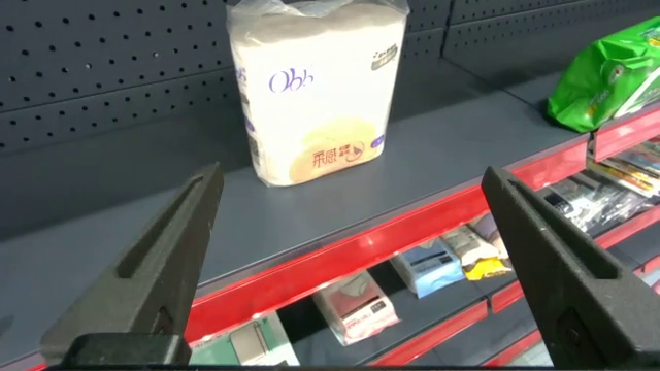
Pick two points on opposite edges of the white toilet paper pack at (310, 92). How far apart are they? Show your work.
Actual size ~ 15.2 cm
Endpoints: (240, 92), (391, 92)
Apparent size = 391 - 240 = 151 px
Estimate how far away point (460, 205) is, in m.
0.380
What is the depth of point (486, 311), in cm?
74.0
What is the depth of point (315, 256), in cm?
33.5
